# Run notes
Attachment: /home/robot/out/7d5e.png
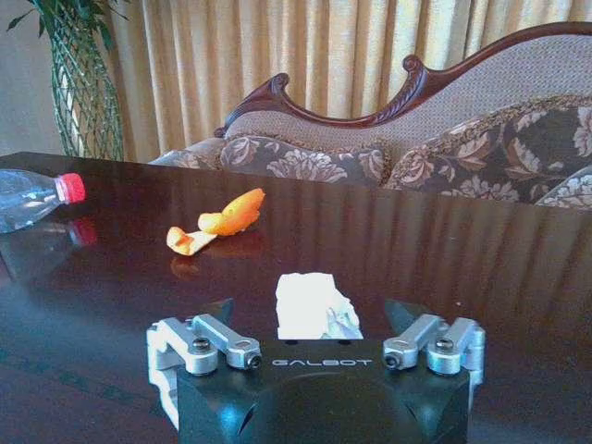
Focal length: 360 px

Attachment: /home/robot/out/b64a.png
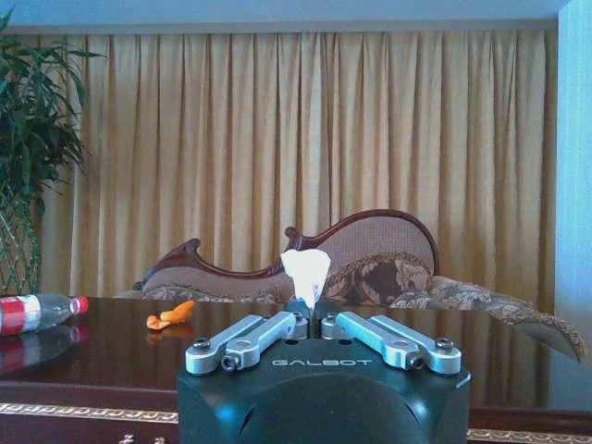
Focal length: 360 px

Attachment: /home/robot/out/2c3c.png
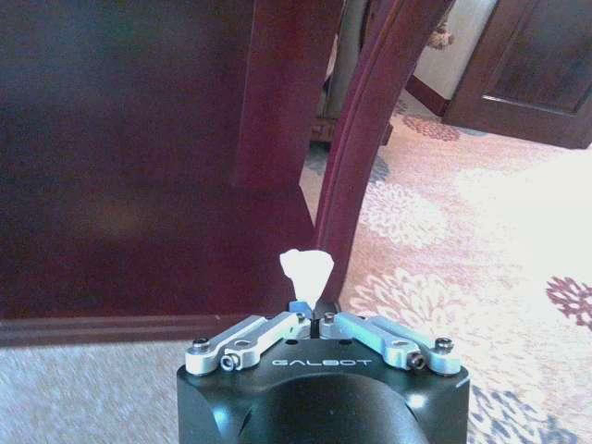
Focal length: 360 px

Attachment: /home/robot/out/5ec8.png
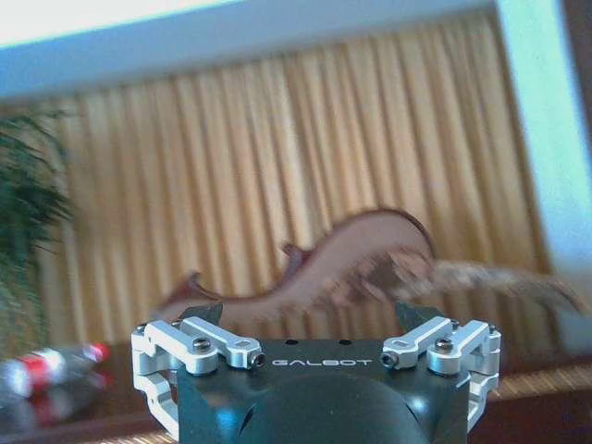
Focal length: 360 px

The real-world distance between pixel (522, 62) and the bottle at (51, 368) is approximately 8.4 ft.
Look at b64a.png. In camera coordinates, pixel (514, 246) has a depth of 8.3 ft.
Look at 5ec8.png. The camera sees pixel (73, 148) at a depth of 8.8 ft.
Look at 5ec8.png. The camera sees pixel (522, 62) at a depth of 6.8 ft.
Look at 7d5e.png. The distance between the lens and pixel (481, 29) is 5.8 ft.
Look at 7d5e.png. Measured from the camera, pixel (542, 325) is 0.8 ft away.
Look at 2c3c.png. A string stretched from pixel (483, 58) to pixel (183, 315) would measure 5.6 ft.
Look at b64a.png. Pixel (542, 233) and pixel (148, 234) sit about 9.1 ft from each other.
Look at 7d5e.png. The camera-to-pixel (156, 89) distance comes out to 7.7 ft.
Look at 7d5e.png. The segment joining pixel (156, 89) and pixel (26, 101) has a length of 2.8 ft.
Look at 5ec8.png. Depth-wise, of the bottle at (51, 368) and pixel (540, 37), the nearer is the bottle at (51, 368).
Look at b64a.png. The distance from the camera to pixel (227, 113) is 8.5 ft.
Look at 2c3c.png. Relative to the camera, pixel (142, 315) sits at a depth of 1.9 ft.
